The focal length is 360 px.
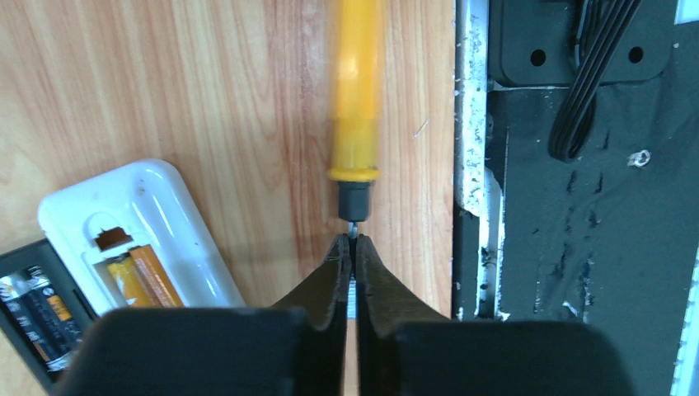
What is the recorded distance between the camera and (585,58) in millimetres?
133

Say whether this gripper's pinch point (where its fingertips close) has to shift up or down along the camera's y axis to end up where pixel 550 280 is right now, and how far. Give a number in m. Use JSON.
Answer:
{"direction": "down", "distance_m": 0.019}

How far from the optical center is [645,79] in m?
0.141

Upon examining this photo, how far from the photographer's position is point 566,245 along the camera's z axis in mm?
161

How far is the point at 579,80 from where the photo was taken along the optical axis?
0.134 meters

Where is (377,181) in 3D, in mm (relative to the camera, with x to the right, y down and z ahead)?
(9, -8, 148)

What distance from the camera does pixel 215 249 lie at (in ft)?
0.452

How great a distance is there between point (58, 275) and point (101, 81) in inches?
2.90

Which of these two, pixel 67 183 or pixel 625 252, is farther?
pixel 625 252

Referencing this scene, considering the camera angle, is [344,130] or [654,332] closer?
[344,130]

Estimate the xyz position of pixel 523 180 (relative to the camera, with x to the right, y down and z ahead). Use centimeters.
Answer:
(7.2, -0.9, 15.3)

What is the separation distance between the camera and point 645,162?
0.152 m

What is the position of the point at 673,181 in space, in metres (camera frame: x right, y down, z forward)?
(0.140, -0.009, 0.156)

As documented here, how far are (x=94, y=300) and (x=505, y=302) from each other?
17.0 cm

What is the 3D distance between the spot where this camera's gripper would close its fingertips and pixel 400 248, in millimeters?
22

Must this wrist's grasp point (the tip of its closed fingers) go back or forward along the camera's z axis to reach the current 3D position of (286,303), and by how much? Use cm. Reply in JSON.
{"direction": "back", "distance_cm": 6.8}

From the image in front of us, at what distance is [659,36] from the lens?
0.448ft

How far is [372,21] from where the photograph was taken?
0.124m

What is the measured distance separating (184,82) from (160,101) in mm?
12

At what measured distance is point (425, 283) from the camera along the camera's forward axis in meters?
0.161

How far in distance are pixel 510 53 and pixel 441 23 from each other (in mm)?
29

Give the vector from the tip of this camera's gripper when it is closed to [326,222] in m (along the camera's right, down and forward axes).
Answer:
(-0.011, -0.009, 0.000)

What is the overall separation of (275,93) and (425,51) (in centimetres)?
6.0

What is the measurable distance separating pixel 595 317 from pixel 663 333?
0.130ft

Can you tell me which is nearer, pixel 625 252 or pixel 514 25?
pixel 514 25
